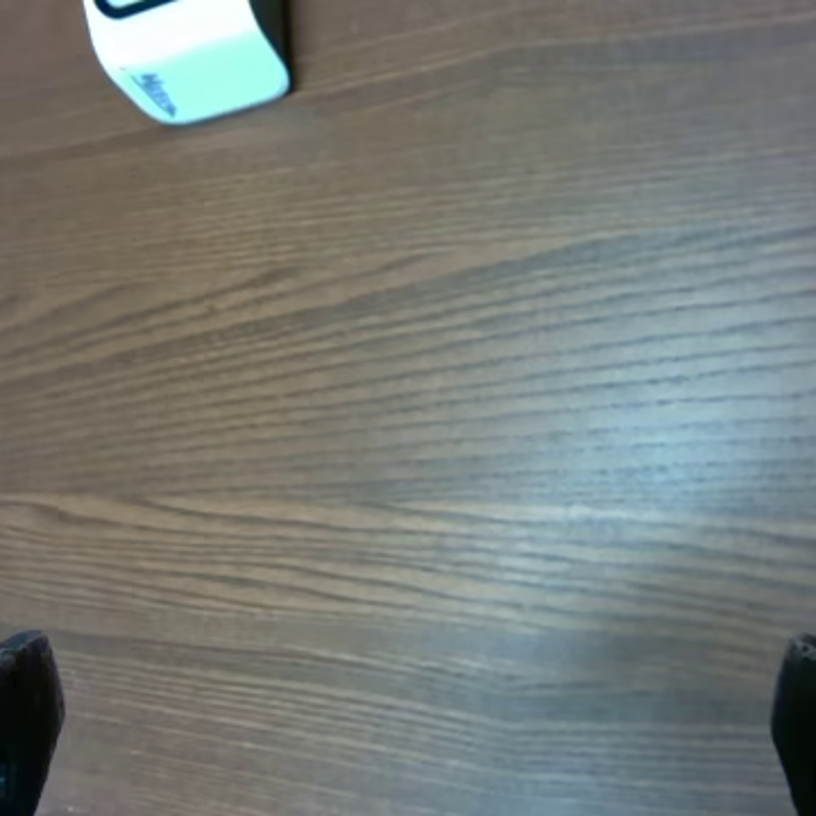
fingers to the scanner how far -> About 14.0 inches from the scanner.
